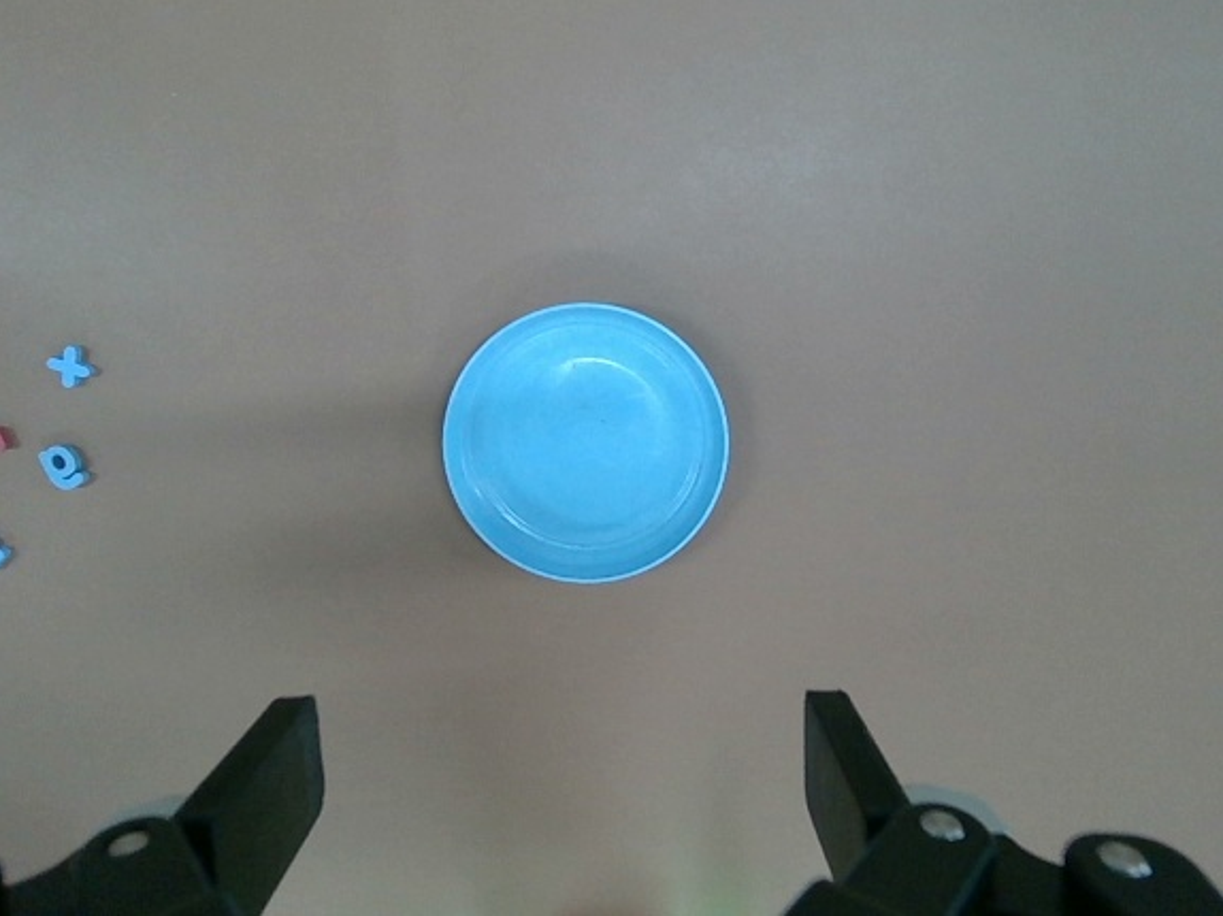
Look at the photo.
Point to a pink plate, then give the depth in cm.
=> I'd need a view that shows the pink plate, and this one doesn't.
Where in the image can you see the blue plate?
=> 586,439
